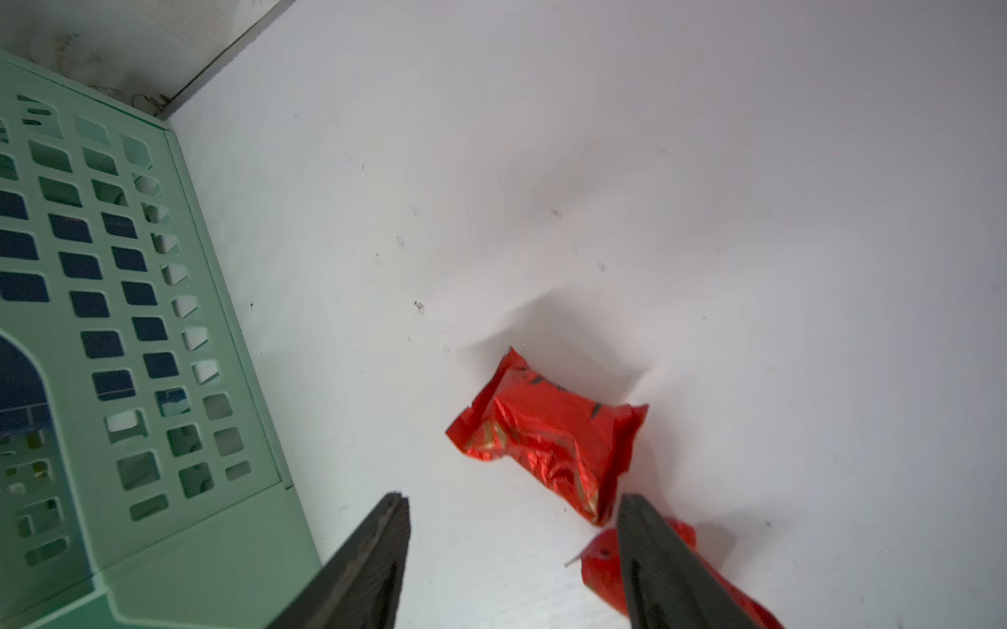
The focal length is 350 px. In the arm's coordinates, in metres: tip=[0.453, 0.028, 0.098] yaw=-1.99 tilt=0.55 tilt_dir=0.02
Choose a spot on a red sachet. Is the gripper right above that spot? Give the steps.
Red sachet: pixel (568, 437)
Going straight down, the gripper lands at: (537, 447)
Gap right in the image ≈ 0.013 m
Gap up in the image ≈ 0.007 m
Image right, in the arm's axes = (cos(yaw), sin(yaw)) = (cos(-1.99), sin(-1.99)) = (-0.407, -0.913)
Image up, in the arm's axes = (-sin(yaw), cos(yaw)) = (0.913, -0.407)
Move = gap right × image right + gap up × image up = 0.013 × (-0.407, -0.913) + 0.007 × (0.913, -0.407) = (0.001, -0.015) m
Target = tip + move = (0.453, 0.028) + (0.001, -0.015) = (0.454, 0.013) m
Length of the move = √(0.001² + (-0.015)²) = 0.015 m
Lined up (within 0.02 m)? 0.015 < 0.02, so yes
